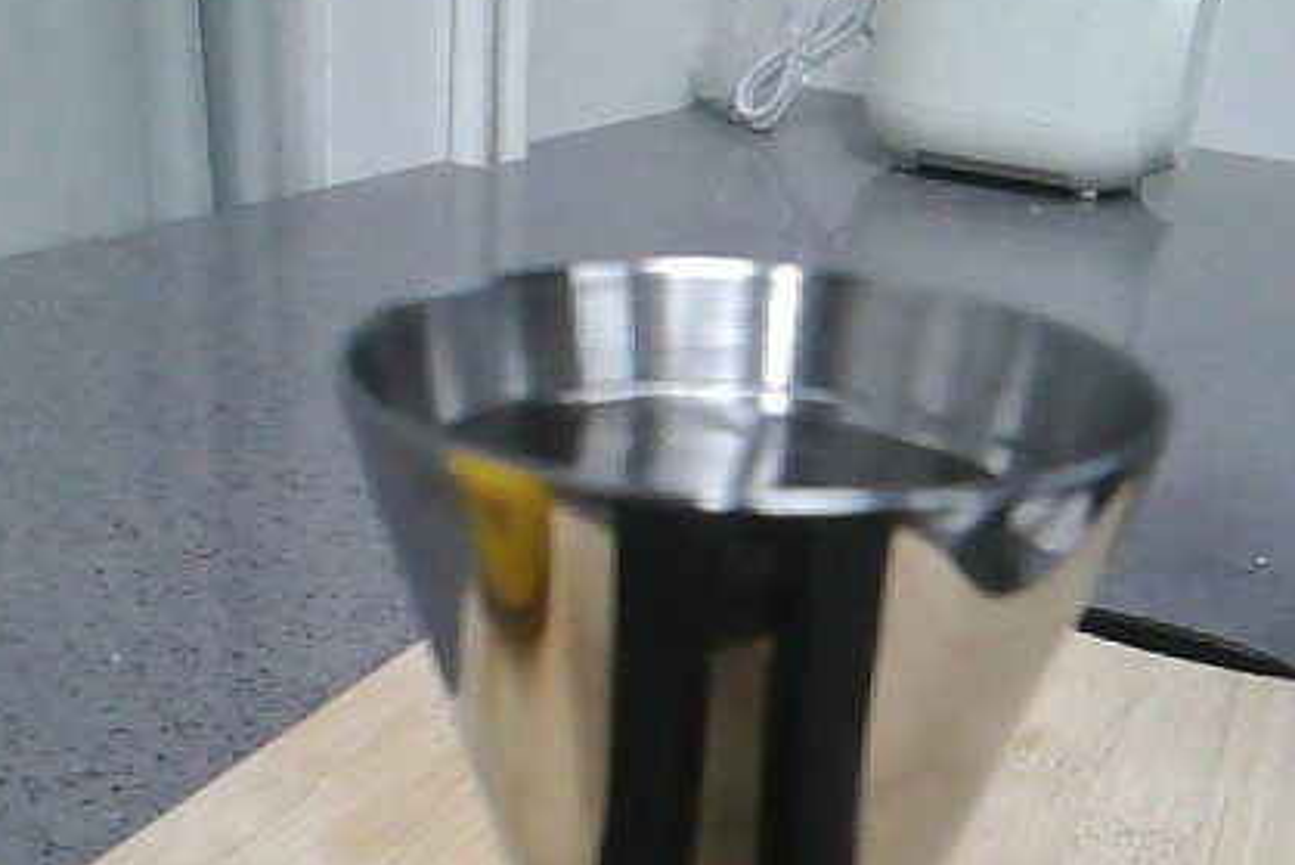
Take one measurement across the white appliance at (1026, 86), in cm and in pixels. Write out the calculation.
Real size ≈ 20.3 cm
Edge pixels: (865, 86), (1197, 86)
Apparent size = 1197 - 865 = 332 px
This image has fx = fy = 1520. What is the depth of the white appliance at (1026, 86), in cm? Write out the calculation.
Depth = focal length * real size / apparent size = 1520 * 20.3 / 332 = 92.9 cm
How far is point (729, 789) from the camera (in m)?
0.077
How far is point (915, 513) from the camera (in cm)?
6.8
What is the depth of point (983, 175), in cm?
99.8
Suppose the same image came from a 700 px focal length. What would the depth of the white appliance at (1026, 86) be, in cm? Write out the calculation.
Depth = focal length * real size / apparent size = 700 * 20.3 / 332 = 42.8 cm
